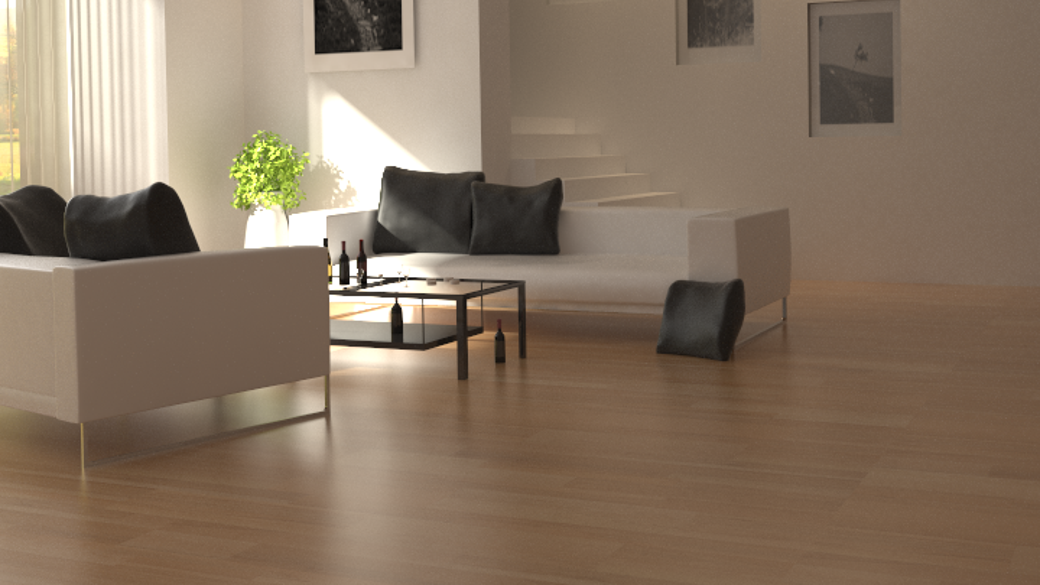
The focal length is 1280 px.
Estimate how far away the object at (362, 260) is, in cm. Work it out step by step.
Endpoints: (361, 239), (362, 287)
True size ≈ 26.3 cm
Size in pixels = sqrt((362 - 361)^2 + (287 - 239)^2) = 48 px
Depth = focal length * true size / size in pixels = 1280 * 26.3 / 48 = 701.3 cm
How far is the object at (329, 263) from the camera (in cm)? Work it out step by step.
Endpoints: (324, 237), (331, 283)
True size ≈ 25.6 cm
Size in pixels = sqrt((331 - 324)^2 + (283 - 237)^2) = 47 px
Depth = focal length * true size / size in pixels = 1280 * 25.6 / 47 = 697.2 cm
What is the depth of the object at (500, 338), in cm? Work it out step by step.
Endpoints: (499, 318), (499, 363)
True size ≈ 24.0 cm
Size in pixels = 363 - 318 = 45 px
Depth = focal length * true size / size in pixels = 1280 * 24.0 / 45 = 682.7 cm
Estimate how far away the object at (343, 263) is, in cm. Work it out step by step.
Endpoints: (343, 240), (344, 286)
True size ≈ 24.9 cm
Size in pixels = sqrt((344 - 343)^2 + (286 - 240)^2) = 46 px
Depth = focal length * true size / size in pixels = 1280 * 24.9 / 46 = 692.9 cm
